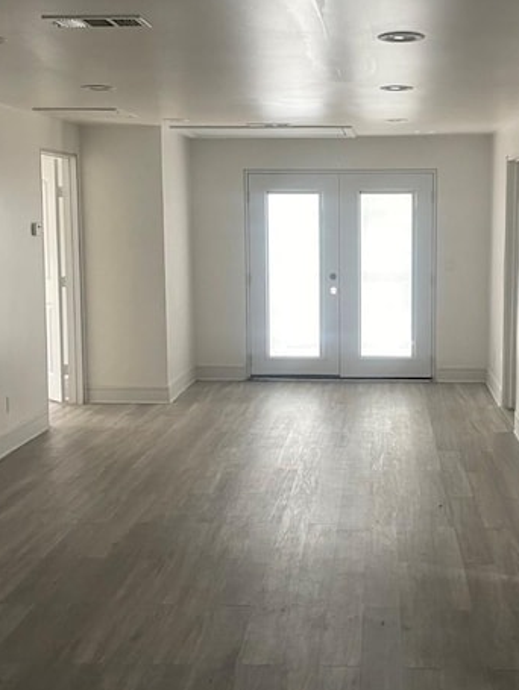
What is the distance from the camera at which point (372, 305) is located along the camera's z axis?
9.27 metres

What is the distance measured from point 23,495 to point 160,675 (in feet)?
8.30

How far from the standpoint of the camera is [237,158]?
9.22 metres

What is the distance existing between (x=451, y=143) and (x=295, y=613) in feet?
19.8

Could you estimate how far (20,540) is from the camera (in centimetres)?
504

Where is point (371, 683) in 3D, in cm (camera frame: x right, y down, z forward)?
(40, 120, 341)

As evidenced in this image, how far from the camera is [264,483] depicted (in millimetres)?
5976

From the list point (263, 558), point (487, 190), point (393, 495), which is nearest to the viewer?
point (263, 558)

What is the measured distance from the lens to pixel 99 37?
3.82m

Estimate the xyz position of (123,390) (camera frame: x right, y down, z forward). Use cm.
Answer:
(-118, 40, 854)

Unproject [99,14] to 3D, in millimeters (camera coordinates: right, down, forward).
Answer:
(-559, -1163, 3388)

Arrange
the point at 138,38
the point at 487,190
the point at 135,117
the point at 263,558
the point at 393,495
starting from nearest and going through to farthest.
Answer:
the point at 138,38, the point at 263,558, the point at 393,495, the point at 135,117, the point at 487,190

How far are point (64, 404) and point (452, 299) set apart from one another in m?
3.73

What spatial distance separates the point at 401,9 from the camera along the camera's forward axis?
325 cm

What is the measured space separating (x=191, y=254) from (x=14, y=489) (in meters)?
3.94

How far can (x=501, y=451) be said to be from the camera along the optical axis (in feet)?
21.4

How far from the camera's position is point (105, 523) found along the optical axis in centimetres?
529

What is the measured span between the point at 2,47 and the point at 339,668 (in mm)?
2888

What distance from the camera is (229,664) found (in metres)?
3.59

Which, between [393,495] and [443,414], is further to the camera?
[443,414]

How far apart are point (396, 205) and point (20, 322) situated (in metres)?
3.91

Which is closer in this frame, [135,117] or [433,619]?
[433,619]
